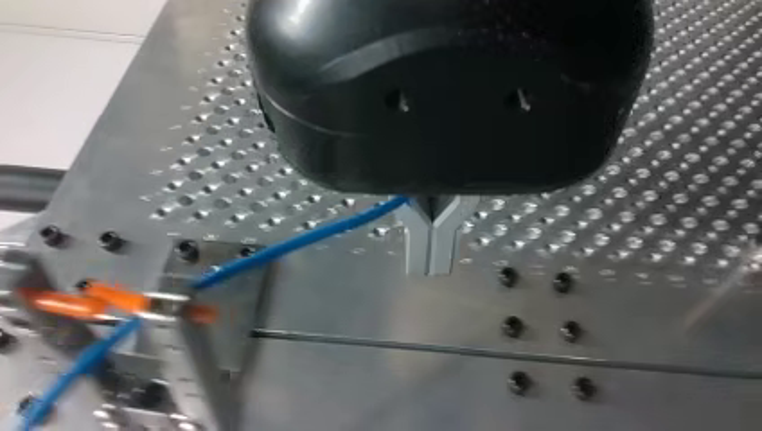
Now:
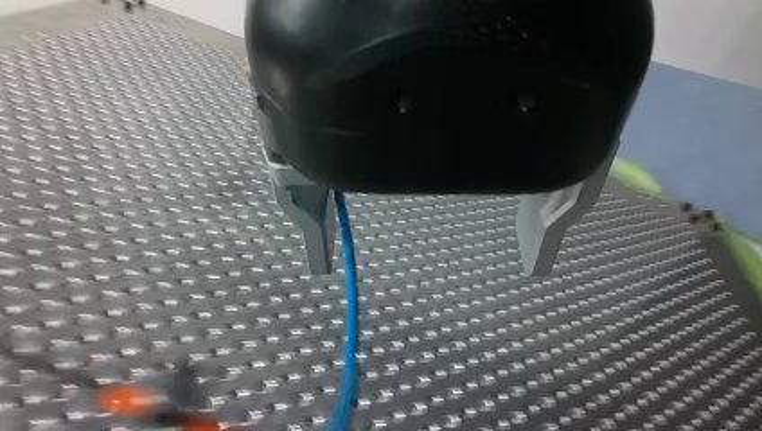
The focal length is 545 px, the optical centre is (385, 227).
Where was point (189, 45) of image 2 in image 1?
out of view
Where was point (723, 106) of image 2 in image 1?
out of view
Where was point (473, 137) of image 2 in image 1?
on the gripper
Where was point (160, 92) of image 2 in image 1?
out of view
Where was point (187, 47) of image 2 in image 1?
out of view
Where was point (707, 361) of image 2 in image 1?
out of view
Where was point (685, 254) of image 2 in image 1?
out of view
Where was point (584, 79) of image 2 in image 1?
on the gripper
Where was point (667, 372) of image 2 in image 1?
out of view
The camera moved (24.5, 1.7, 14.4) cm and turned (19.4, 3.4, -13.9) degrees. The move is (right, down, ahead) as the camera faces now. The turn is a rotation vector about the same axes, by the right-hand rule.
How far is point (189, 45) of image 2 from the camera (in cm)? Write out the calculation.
In image 1: out of view, so can't triangulate
Depth by eye ≈ 62.1 cm
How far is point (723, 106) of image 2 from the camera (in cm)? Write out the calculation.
In image 1: out of view, so can't triangulate
Depth by eye ≈ 98.9 cm
